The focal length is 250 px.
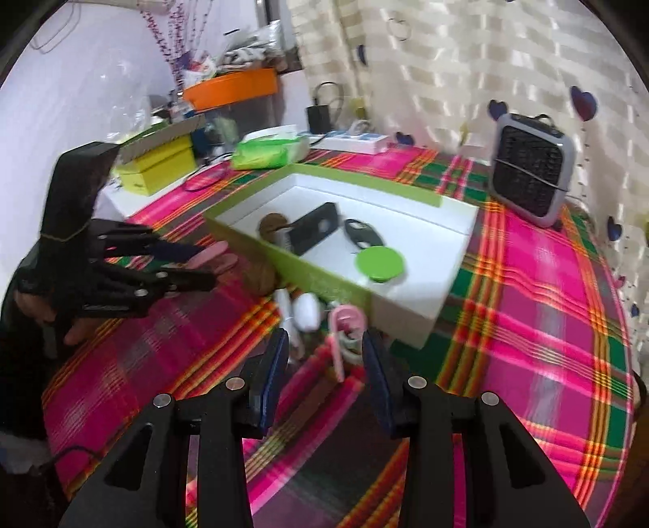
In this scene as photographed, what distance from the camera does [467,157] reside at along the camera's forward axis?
41.4 centimetres

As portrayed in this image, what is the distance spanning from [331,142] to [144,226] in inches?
15.51

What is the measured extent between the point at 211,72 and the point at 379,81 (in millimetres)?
398

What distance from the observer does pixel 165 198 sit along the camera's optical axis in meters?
0.408

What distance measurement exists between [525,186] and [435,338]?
0.245 metres

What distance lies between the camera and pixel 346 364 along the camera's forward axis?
0.147m

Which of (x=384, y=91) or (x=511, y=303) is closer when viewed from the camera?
(x=511, y=303)

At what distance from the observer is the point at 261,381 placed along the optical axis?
0.080 meters

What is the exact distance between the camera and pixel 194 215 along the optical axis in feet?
1.061

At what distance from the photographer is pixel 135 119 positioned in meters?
0.373

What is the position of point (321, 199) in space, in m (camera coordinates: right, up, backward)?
(-0.002, 0.091, -0.302)

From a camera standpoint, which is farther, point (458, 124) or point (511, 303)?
point (458, 124)

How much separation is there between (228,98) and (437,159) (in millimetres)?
489

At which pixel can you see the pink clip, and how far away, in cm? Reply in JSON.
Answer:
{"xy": [344, 325], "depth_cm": 15.3}

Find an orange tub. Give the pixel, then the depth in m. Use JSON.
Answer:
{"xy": [231, 87], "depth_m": 0.440}

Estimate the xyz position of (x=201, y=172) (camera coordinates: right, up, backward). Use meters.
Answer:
(-0.272, 0.222, -0.478)

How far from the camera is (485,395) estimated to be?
0.064 meters

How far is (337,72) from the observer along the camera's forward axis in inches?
16.73

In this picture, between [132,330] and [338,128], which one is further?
[338,128]
